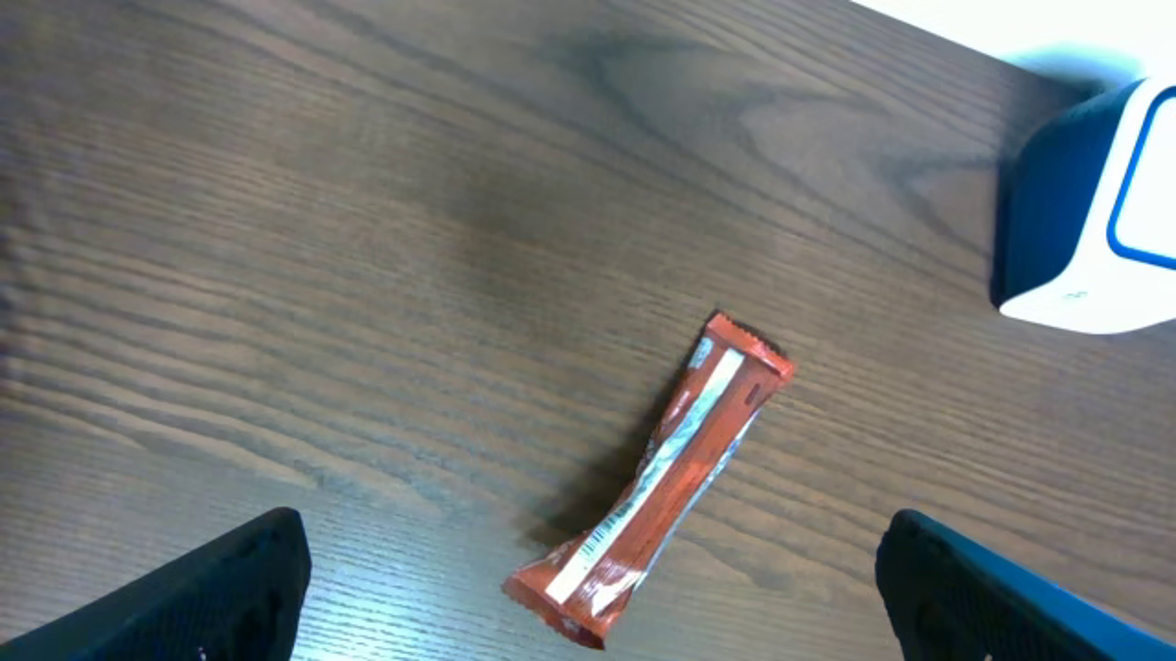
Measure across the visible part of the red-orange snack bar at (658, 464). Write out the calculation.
True span ≈ 17.3 cm
Edge pixels: (547, 624), (750, 333)
Span in pixels = √((750 - 547)² + (624 - 333)²) = 355 px
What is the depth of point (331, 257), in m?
0.290
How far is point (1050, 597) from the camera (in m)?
0.065
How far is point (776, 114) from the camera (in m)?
0.347
